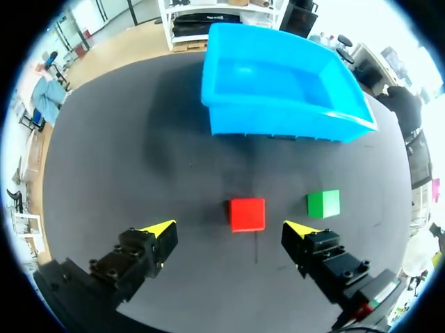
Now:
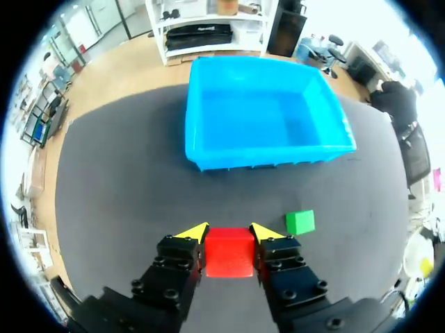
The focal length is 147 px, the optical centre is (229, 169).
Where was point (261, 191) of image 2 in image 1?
[282, 165]
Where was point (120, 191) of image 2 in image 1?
[113, 160]
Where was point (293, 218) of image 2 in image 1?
[320, 198]
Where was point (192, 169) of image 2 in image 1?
[201, 134]
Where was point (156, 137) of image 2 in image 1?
[161, 101]
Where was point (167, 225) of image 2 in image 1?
[166, 202]
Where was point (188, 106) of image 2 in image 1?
[207, 57]
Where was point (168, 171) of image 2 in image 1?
[172, 135]
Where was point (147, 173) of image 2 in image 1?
[146, 139]
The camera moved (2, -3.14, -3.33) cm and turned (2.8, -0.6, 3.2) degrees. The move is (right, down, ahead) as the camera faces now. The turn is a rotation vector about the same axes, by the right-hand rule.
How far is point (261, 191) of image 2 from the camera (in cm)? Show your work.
Same point in image 1: (282, 165)
Lens distortion: small
Corrected for the turn = (282, 165) rotated by (-2.8, 0.6, -3.2) degrees = (284, 169)
Shift in x = 284 - 261 = 23 px
Pixels from centre = 284 - 229 = 55 px
Depth = (focal length * move right - pixels from centre * move ahead) / shift = (147 * 2 - 55 * (-3.33)) / 23 = (294 - (-183.15)) / 23 = 477.15 / 23 = 20.7 cm
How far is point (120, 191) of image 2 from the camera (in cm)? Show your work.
Same point in image 1: (113, 160)
Lens distortion: too large to triangulate
Estimated depth: about 18.9 cm
